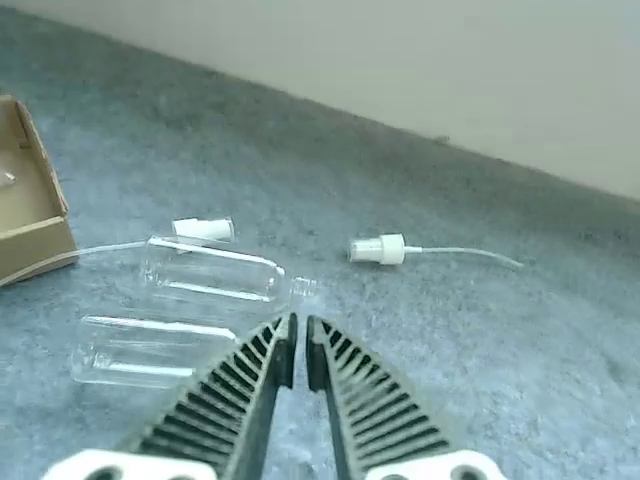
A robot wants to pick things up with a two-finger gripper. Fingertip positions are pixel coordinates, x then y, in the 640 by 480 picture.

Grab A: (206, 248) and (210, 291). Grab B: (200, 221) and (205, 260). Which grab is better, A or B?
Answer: B

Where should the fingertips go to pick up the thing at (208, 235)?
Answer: [[198, 268], [201, 216]]

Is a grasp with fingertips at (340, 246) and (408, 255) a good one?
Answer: Yes

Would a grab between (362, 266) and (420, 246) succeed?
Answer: No

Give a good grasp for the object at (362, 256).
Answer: [[372, 236], [377, 274]]

